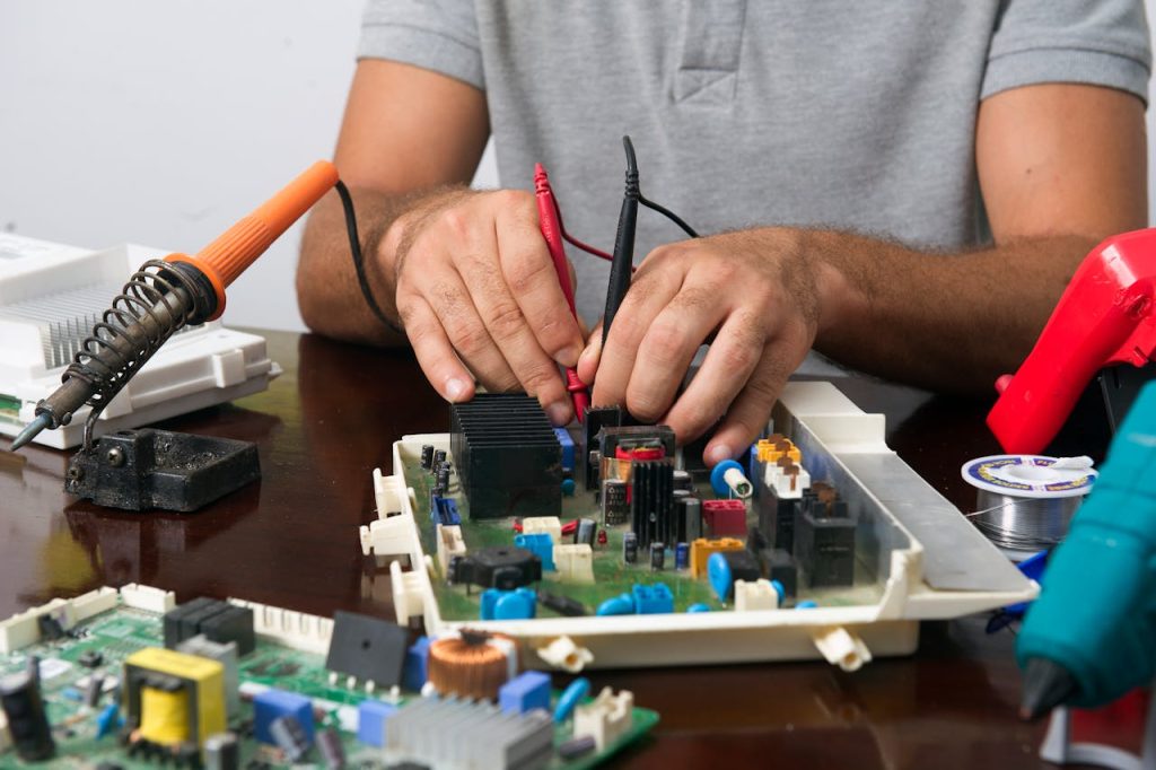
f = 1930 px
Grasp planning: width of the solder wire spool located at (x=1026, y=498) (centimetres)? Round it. 6 centimetres
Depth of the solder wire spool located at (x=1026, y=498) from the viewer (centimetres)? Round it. 89 centimetres
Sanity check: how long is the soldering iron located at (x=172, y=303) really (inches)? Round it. 8 inches
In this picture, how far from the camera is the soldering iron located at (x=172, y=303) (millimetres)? 974 millimetres
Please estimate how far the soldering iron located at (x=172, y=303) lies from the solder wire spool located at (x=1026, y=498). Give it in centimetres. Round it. 43 centimetres
